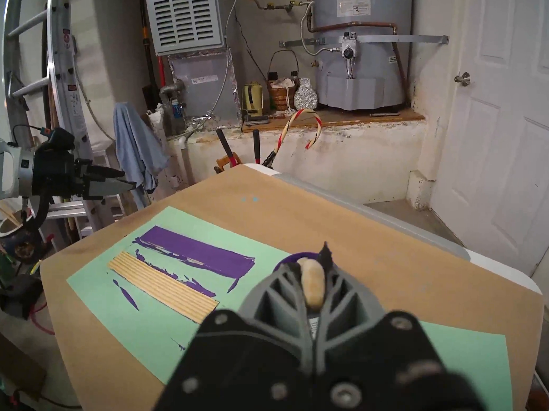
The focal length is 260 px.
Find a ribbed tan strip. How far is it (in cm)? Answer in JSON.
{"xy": [185, 300], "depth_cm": 30.7}
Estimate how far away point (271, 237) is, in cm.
40.8
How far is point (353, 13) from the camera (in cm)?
131.2
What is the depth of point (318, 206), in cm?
47.6
